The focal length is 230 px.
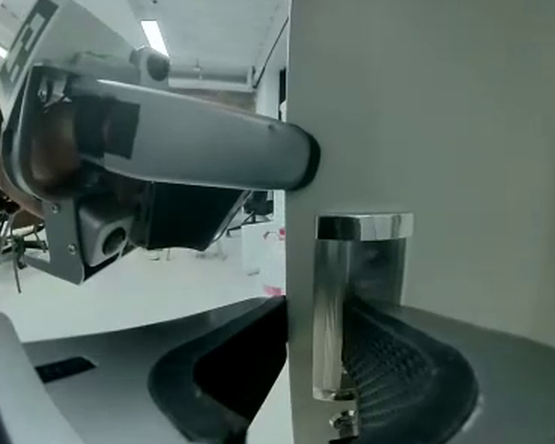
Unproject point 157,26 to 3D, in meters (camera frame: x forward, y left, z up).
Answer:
(2.068, 1.587, 2.291)

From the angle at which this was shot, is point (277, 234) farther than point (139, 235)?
Yes

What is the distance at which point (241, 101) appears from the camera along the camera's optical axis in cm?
436.3

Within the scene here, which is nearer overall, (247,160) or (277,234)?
(247,160)

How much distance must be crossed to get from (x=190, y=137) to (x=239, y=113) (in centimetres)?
1.7

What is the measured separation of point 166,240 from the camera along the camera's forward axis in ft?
0.441

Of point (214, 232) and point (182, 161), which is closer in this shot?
point (182, 161)

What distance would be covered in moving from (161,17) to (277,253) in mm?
3402

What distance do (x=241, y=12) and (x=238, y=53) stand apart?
1.170 metres

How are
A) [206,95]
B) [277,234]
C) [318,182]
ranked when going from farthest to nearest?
1. [206,95]
2. [277,234]
3. [318,182]

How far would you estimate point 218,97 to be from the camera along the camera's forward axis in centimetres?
425.4

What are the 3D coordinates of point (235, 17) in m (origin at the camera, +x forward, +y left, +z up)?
(2.323, 0.668, 2.667)

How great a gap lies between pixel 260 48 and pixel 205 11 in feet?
4.091

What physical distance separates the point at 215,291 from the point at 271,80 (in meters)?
3.592

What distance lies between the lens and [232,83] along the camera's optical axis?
4.159 metres

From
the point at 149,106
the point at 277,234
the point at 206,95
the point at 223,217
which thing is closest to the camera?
the point at 149,106

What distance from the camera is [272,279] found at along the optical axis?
3.790 feet

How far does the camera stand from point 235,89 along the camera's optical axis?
13.911ft

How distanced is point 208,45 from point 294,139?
4.253 metres

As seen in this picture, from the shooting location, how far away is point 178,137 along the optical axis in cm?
6.5

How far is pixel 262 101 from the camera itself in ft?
12.640

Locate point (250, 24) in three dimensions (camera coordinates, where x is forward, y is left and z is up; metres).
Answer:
(2.497, 0.479, 2.708)

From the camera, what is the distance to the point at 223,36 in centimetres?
280.3
